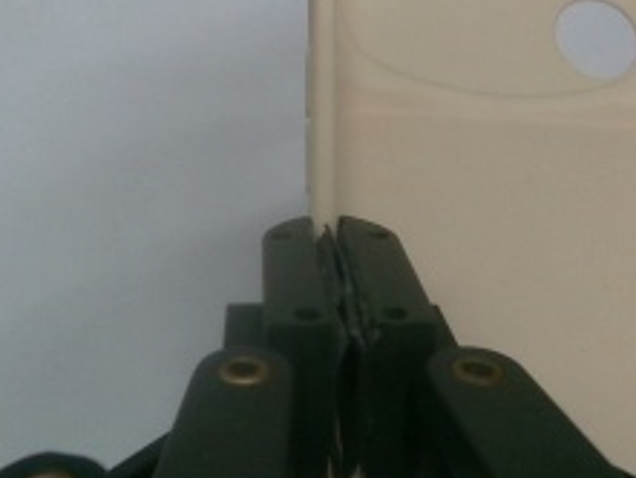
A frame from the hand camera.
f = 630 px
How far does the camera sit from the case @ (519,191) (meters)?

0.117m

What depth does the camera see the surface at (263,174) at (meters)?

0.200m

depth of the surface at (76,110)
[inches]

8.0in

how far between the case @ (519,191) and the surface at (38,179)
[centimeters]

14.1cm

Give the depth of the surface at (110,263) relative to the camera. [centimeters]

17.5cm

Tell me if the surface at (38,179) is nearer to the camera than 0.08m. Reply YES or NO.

NO

